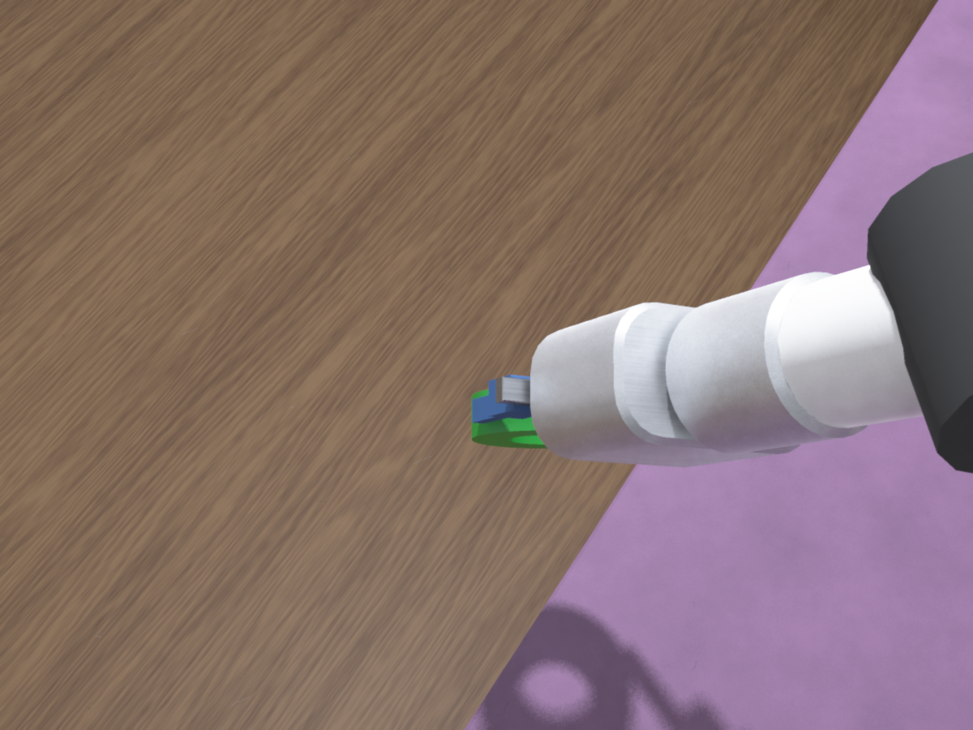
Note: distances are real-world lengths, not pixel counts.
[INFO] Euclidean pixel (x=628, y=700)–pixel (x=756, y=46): 1.638 m
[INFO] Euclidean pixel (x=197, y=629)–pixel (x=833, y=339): 1.257 m
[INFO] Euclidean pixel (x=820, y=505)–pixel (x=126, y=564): 1.084 m
